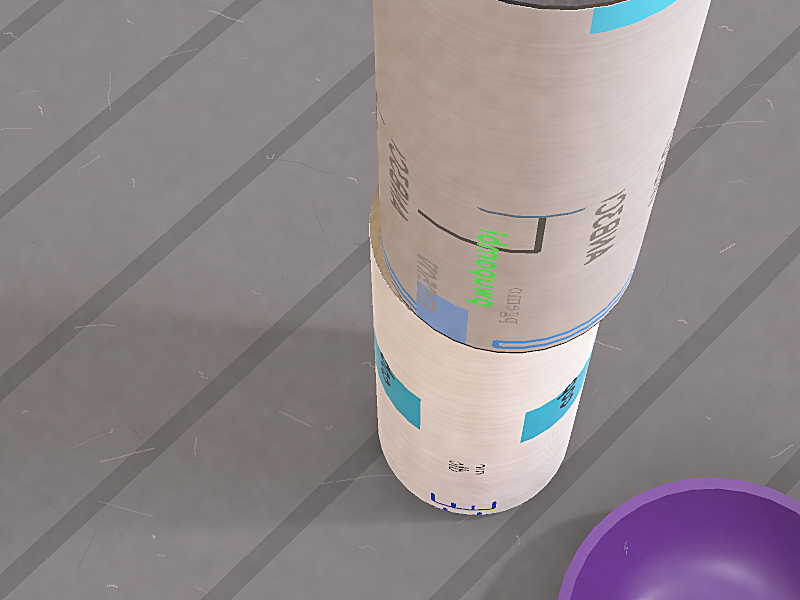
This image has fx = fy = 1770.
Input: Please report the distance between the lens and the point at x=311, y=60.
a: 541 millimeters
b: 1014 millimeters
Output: a
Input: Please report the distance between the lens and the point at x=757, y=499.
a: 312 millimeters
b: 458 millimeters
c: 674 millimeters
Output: b
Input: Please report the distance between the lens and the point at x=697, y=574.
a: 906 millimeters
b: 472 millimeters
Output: b
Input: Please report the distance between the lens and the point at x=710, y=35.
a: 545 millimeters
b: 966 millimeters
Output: a
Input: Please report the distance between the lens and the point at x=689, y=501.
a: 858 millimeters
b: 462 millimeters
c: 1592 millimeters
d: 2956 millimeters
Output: b
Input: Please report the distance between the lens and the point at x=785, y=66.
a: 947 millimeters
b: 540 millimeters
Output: b
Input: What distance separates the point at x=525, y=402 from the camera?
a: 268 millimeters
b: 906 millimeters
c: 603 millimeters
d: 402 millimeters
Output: d
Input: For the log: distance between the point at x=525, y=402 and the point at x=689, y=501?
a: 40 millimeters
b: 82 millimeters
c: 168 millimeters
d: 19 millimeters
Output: b
